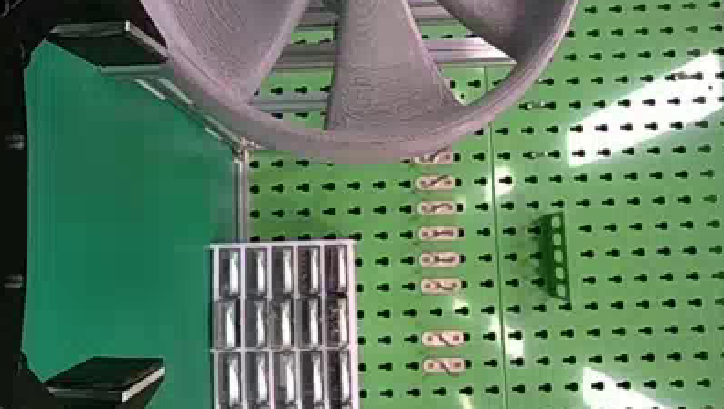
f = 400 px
Q1. point (713, 11) vs the wheel at (381, 90), which is further away
A) point (713, 11)
B) the wheel at (381, 90)
A1. A) point (713, 11)

Q2. For this image, determine the depth of point (306, 108).
A) 34 cm
B) 91 cm
C) 55 cm
A2. C) 55 cm

Q3. Need the closer of point (231, 378) and point (370, 108) to the camera.
A) point (231, 378)
B) point (370, 108)
A3. B) point (370, 108)

Q4. distance from camera to point (245, 88)?
A) 13 cm
B) 4 cm
C) 7 cm
D) 25 cm
A4. D) 25 cm

Q5. what is distance between the wheel at (381, 90) and point (245, 88)
A) 9 cm
B) 2 cm
C) 4 cm
D) 18 cm
A5. A) 9 cm

